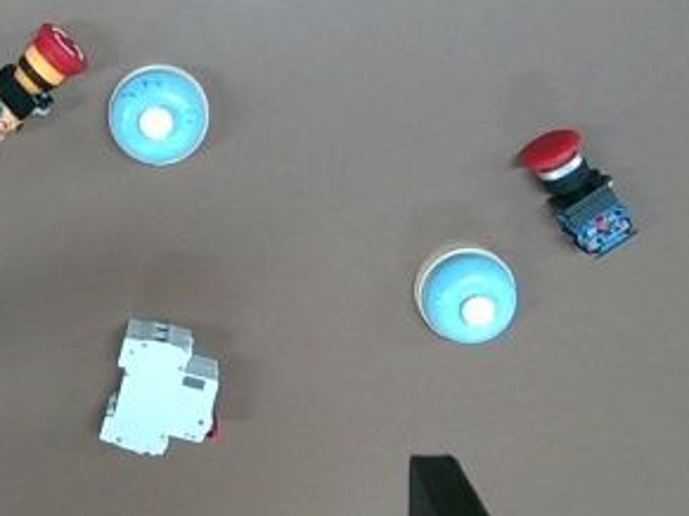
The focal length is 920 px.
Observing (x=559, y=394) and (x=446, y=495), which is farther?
(x=559, y=394)

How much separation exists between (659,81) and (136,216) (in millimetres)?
348

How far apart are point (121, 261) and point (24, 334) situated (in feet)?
0.277

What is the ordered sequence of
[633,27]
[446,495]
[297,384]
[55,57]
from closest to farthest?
1. [446,495]
2. [55,57]
3. [633,27]
4. [297,384]

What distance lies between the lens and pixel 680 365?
26.40 inches

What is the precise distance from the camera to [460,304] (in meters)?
0.603

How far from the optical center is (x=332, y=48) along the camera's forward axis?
0.578m

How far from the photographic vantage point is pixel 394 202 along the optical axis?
0.613 meters

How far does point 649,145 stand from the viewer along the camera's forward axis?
62.4 centimetres

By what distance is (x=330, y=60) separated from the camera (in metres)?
0.580

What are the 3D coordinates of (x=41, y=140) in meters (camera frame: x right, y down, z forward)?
(-0.196, -0.075, 0.569)

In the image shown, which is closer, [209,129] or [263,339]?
[209,129]

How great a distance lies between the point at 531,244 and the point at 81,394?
1.042ft

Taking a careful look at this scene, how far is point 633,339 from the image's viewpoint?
661mm

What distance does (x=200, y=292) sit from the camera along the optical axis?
61.2 centimetres

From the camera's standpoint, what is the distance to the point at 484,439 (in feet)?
2.193

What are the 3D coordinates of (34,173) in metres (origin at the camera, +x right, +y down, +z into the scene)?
(-0.202, -0.053, 0.575)

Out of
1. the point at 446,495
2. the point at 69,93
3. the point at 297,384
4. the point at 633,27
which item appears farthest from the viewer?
the point at 297,384

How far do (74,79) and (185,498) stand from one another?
301 millimetres

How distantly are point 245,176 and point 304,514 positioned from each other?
24.5 centimetres

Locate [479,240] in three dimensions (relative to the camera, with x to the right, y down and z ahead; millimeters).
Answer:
(87, -13, 628)

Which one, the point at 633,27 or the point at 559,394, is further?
the point at 559,394

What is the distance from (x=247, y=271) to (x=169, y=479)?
159mm
